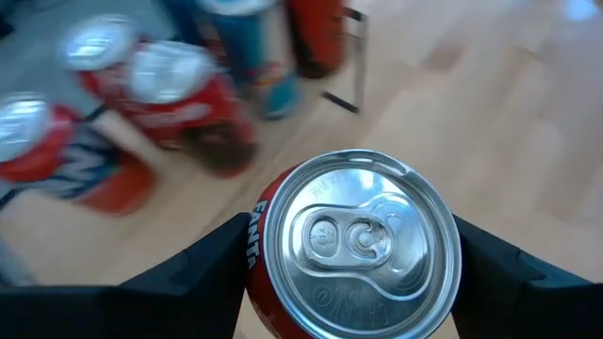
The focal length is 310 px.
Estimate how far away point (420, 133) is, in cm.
45.7
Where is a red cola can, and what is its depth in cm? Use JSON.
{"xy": [189, 117], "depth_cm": 20.2}
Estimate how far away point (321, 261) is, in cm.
8.0
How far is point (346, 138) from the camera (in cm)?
46.7
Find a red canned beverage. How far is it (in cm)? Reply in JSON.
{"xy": [101, 43], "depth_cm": 21.7}
